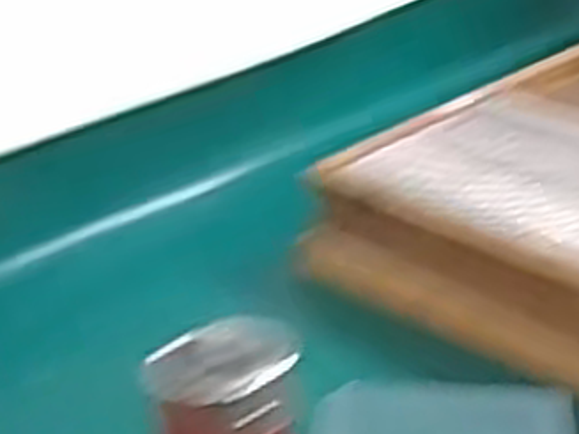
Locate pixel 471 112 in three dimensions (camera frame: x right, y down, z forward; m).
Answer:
(0.140, -0.080, 1.022)

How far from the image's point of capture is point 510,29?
139.4 centimetres

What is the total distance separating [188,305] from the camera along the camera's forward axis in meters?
0.945

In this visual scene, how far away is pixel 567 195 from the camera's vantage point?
0.910 m

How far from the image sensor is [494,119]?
1.008m

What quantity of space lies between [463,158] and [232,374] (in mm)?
411

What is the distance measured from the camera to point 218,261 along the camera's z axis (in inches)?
39.66

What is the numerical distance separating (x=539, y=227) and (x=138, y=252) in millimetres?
339

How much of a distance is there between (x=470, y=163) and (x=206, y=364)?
0.399 metres

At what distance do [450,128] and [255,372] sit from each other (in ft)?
1.438

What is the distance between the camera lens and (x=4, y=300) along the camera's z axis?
3.303ft

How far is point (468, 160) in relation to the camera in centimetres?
95.8

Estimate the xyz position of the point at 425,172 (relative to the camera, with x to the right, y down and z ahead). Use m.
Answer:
(0.097, -0.031, 0.945)

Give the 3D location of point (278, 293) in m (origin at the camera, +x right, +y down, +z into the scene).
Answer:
(-0.007, 0.054, 0.946)

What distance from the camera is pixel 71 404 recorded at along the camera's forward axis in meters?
0.823

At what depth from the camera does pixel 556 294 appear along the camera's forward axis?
2.742 feet
